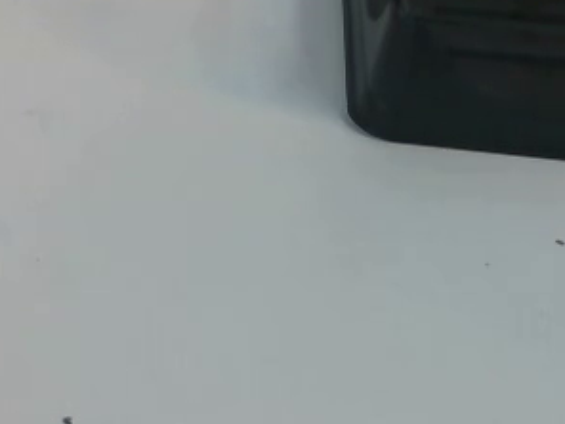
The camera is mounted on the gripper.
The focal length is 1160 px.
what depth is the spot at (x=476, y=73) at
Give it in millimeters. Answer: The spot at (x=476, y=73) sits about 389 millimeters away.
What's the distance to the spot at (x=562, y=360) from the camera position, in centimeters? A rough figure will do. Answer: The depth is 32 centimeters.
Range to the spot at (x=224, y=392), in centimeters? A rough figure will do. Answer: I'd say 31 centimeters.
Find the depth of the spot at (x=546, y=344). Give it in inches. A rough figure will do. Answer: Depth: 13 inches.
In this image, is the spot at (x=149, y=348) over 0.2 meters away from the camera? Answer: Yes
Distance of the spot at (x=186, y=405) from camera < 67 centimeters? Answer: Yes
